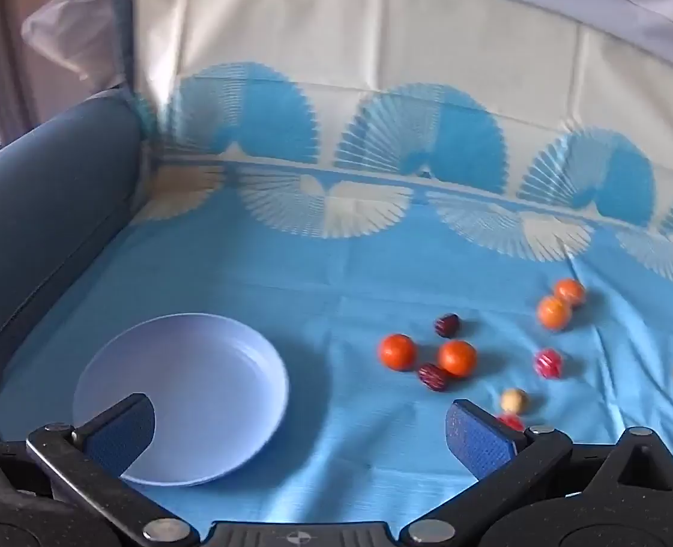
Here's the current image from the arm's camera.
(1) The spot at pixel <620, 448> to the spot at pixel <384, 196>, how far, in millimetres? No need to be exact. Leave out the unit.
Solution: 597
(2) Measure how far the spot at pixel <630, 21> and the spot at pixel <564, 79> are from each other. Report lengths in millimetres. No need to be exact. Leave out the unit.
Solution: 158
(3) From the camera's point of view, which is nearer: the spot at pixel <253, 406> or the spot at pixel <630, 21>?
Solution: spot at pixel <253, 406>
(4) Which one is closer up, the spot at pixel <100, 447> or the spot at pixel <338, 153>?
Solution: spot at pixel <100, 447>
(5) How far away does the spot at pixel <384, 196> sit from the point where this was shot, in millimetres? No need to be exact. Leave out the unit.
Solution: 653
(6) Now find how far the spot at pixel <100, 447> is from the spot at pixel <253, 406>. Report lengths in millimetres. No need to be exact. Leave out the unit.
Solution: 286
